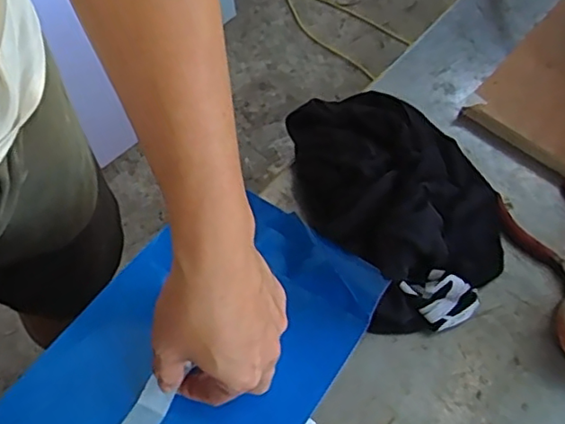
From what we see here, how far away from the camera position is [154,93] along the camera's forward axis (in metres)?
0.319

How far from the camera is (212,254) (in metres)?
0.336

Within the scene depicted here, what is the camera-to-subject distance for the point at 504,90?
61.6cm

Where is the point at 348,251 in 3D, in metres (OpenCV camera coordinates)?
(0.054, 0.033, 0.485)

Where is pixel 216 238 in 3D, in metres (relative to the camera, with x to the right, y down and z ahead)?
(-0.038, 0.015, 0.335)

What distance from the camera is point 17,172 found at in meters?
0.483

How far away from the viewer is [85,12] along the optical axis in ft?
1.051

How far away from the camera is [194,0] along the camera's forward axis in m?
0.315

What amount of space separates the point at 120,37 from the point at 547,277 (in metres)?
0.413

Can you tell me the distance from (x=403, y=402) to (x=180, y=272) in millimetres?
225

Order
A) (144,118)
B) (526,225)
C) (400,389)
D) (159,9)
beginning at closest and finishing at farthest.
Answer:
(159,9) < (144,118) < (400,389) < (526,225)

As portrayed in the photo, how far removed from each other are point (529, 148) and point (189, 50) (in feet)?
1.299

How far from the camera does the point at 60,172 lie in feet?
1.796

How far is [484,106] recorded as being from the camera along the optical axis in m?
0.602

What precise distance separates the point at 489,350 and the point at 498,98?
26.9 centimetres

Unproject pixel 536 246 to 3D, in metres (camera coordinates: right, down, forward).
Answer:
(0.228, 0.031, 0.531)

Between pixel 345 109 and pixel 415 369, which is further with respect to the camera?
pixel 345 109

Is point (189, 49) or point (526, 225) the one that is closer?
point (189, 49)

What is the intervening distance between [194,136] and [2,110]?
7.65 inches

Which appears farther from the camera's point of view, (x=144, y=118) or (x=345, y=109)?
(x=345, y=109)

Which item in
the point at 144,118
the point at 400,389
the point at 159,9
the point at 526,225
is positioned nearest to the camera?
the point at 159,9

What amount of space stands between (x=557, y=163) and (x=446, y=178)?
0.426ft

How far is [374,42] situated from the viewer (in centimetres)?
170.5
